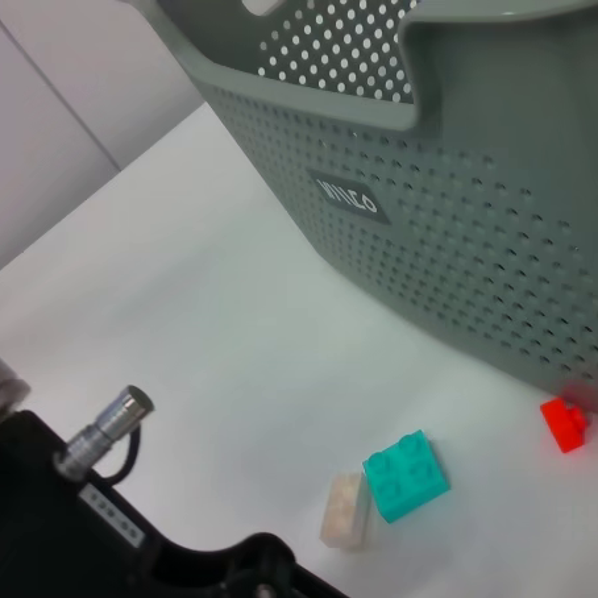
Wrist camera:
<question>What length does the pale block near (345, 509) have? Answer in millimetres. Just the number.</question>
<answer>35</answer>
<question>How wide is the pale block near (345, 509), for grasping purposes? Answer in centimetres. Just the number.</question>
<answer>2.0</answer>
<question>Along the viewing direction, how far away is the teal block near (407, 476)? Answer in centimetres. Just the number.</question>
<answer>34.7</answer>
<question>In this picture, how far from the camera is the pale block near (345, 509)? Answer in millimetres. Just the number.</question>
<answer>354</answer>
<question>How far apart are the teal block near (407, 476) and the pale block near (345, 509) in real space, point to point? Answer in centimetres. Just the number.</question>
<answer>3.2</answer>
